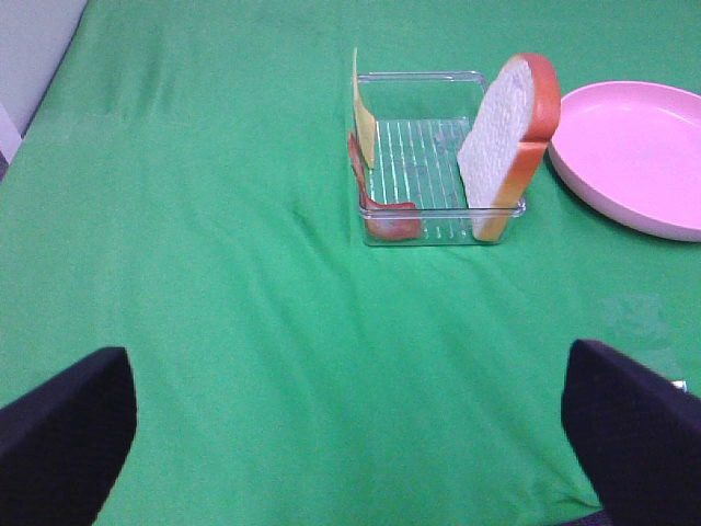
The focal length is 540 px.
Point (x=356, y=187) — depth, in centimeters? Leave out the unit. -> 50.3
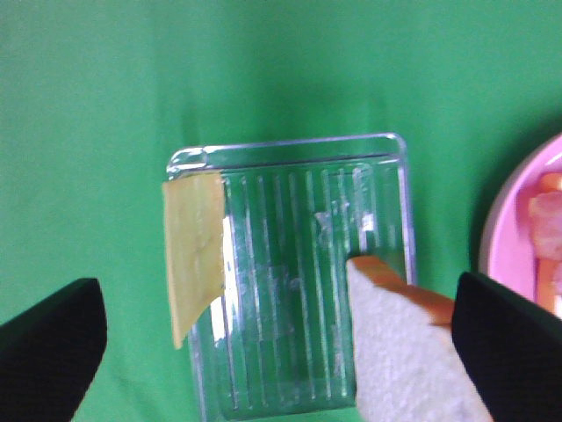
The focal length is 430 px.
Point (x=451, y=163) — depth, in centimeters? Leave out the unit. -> 29.0
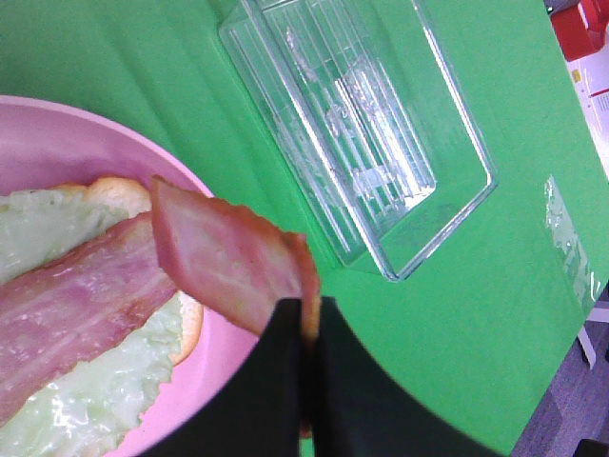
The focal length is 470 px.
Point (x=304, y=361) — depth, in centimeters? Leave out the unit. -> 10.0
